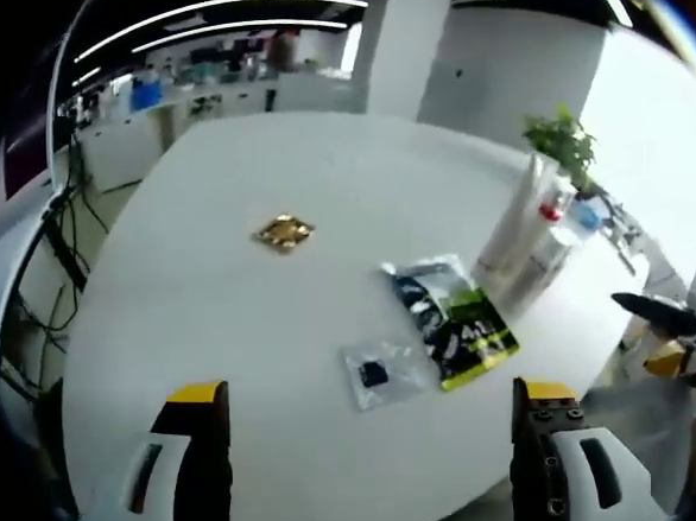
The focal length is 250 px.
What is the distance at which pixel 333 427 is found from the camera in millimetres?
166

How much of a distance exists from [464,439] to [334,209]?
34.1cm

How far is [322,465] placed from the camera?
141mm

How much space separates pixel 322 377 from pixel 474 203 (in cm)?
46.4

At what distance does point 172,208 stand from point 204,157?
0.743 ft

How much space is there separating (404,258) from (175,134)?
3.022m

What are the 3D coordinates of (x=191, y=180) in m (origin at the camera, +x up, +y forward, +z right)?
(0.160, 0.410, -0.308)

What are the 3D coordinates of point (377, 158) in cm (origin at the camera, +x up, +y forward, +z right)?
(24.6, 56.8, 6.7)

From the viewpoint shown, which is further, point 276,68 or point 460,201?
point 276,68

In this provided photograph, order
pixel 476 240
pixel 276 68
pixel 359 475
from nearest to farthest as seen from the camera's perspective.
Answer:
pixel 359 475 → pixel 476 240 → pixel 276 68

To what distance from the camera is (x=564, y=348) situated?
23.7 cm

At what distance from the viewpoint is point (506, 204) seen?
52.3 cm

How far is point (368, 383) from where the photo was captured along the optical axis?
7.74 inches

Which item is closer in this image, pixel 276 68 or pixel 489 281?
pixel 489 281

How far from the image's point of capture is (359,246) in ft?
1.061

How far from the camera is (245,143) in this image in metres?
0.571

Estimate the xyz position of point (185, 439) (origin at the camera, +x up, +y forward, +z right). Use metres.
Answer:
(-0.140, 0.132, -0.135)

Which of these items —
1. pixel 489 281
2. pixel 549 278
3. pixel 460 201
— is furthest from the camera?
pixel 460 201

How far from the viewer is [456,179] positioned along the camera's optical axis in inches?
22.16

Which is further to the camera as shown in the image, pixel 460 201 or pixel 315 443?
pixel 460 201

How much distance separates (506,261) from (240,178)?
45.4cm

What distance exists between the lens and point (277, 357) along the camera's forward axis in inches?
8.02

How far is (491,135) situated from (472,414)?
3013 mm
